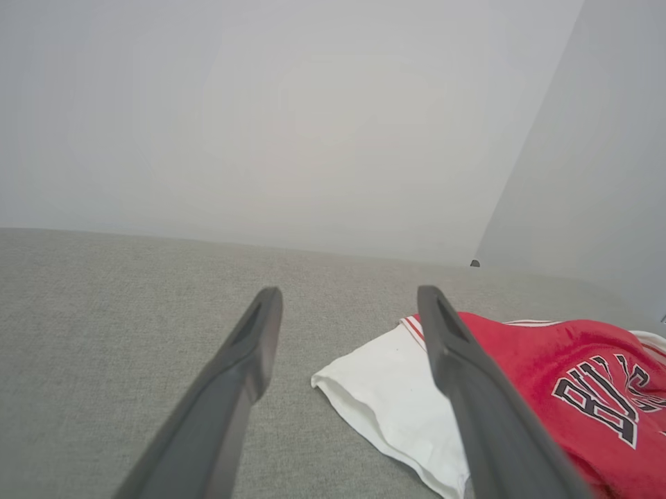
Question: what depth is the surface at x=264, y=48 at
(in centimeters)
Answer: 53.8 centimeters.

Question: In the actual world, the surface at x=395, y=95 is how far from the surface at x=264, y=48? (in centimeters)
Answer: 23.7 centimeters.

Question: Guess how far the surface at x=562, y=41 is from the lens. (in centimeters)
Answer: 60.6 centimeters.

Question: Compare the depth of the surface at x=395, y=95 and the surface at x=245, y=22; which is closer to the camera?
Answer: The surface at x=245, y=22.

